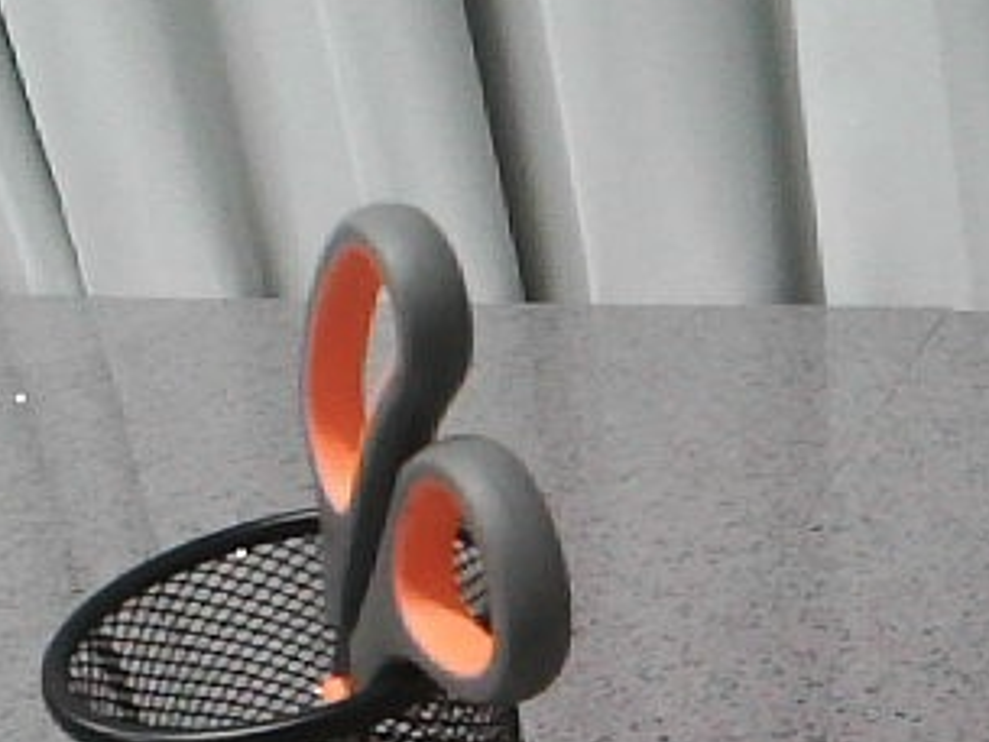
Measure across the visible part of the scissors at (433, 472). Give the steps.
Real span ≈ 7.2 cm
Endpoints: (415, 212), (449, 690)
Apparent span = sqrt((449 - 415)^2 + (690 - 212)^2) = 479 px
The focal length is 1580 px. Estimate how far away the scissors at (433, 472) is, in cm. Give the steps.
Depth = focal length * real span / apparent span = 1580 * 7.2 / 479 = 23.7 cm
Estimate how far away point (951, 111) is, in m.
0.66
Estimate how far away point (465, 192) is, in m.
0.78
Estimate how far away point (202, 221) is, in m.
0.84
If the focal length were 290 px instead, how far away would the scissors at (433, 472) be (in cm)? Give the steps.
Depth = focal length * real span / apparent span = 290 * 7.2 / 479 = 4.4 cm
